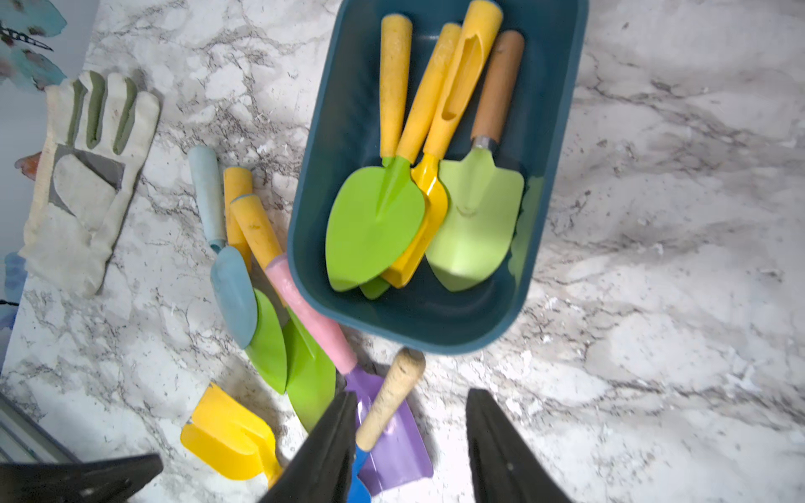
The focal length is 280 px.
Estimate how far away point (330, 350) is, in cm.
21.9
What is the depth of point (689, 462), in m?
0.18
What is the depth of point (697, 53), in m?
0.20
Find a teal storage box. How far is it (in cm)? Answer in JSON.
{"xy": [434, 320], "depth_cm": 21.7}
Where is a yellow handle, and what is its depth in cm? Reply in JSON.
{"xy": [471, 37], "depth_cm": 19.7}
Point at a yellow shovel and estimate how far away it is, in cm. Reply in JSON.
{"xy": [462, 79], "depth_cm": 21.0}
